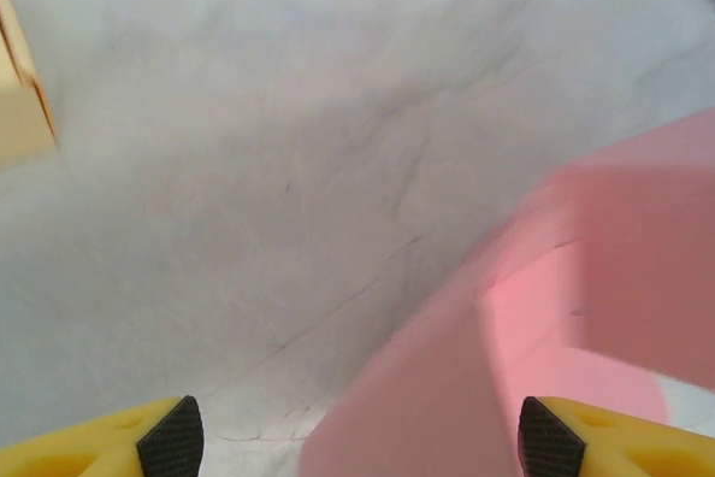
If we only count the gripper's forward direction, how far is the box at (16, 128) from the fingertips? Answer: 4.9 inches from the fingertips.
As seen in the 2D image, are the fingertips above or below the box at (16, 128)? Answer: In the 2D image, the fingertips are below the box at (16, 128).
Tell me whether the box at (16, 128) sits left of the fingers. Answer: yes
